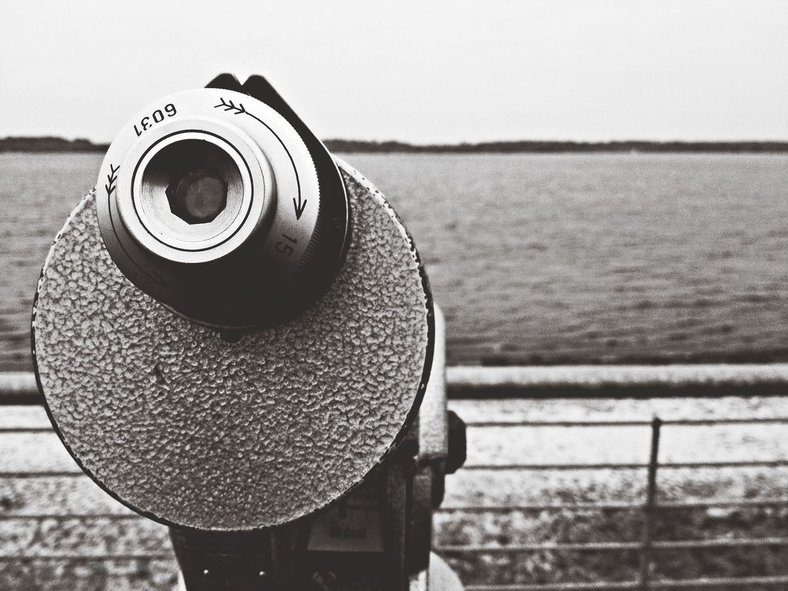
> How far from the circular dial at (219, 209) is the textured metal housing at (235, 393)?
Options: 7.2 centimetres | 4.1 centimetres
7.2 centimetres
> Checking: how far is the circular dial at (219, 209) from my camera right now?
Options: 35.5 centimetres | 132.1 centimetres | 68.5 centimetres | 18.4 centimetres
35.5 centimetres
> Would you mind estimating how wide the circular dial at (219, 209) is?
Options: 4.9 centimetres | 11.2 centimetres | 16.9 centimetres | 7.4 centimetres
7.4 centimetres
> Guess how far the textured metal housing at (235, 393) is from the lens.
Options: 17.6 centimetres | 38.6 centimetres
38.6 centimetres
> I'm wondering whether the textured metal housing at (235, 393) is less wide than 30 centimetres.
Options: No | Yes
Yes
